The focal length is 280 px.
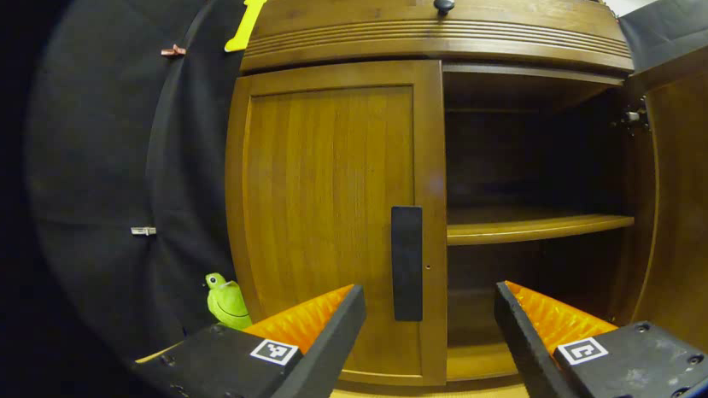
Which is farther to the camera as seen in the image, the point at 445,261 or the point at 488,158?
the point at 488,158

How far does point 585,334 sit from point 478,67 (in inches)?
13.17

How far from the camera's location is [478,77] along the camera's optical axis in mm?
299

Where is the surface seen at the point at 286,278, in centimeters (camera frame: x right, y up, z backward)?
(-9.8, -12.6, -36.0)

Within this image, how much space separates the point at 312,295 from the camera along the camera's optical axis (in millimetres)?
356

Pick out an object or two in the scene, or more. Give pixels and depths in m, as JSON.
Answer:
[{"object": "green toy", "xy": [226, 300], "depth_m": 0.513}, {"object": "dark vertical handle", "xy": [406, 262], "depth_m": 0.279}, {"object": "wooden shoe cabinet", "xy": [438, 32], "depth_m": 0.271}, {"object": "shelf", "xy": [536, 225], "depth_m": 0.277}]

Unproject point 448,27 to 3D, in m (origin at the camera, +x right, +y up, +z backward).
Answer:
(0.108, 0.246, -0.266)

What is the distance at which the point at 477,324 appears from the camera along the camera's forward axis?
1.649 ft

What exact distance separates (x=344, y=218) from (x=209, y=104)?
0.84 metres

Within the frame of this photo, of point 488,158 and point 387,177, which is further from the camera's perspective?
point 488,158

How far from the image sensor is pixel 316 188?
1.094ft

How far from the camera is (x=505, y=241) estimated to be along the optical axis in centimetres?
26.6

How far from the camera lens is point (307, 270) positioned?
0.35 m

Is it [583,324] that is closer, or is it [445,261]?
[583,324]

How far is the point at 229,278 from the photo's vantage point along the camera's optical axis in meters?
0.93

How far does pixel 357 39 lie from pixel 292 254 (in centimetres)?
32.7

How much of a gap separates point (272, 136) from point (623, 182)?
1.608 feet

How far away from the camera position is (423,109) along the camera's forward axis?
0.29 metres
